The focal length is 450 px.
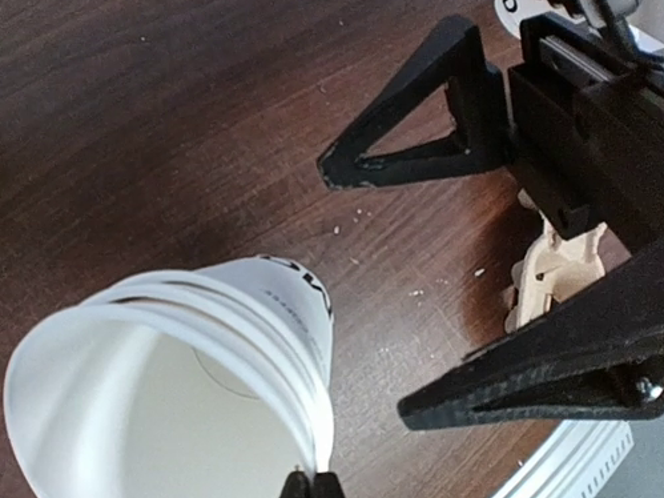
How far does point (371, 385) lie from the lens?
30.9 centimetres

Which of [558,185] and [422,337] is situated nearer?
[558,185]

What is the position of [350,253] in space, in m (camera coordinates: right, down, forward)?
(0.013, 0.003, 0.309)

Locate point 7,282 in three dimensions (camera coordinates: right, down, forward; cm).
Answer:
(-20.4, 2.0, 23.1)

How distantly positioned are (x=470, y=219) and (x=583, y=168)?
219mm

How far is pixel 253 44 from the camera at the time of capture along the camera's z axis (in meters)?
0.295

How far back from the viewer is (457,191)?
13.49 inches

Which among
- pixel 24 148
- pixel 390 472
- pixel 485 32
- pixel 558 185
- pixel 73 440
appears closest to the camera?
pixel 73 440

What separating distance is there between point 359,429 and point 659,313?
0.876ft

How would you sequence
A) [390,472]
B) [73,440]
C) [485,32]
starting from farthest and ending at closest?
[485,32]
[390,472]
[73,440]

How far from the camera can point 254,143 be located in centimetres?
29.1

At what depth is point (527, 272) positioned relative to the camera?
308 mm

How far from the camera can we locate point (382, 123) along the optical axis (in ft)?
0.509

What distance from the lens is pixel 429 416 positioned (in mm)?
94

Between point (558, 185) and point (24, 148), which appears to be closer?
point (558, 185)

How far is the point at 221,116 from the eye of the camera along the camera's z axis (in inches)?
11.20

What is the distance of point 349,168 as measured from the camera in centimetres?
16.6

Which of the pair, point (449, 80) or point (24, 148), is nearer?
point (449, 80)

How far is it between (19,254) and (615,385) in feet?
1.003

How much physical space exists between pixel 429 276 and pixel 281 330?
0.238 metres

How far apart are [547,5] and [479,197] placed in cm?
18.3

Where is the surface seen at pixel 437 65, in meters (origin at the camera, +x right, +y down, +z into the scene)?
(0.037, -0.063, 0.145)

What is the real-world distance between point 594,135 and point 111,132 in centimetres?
26.7
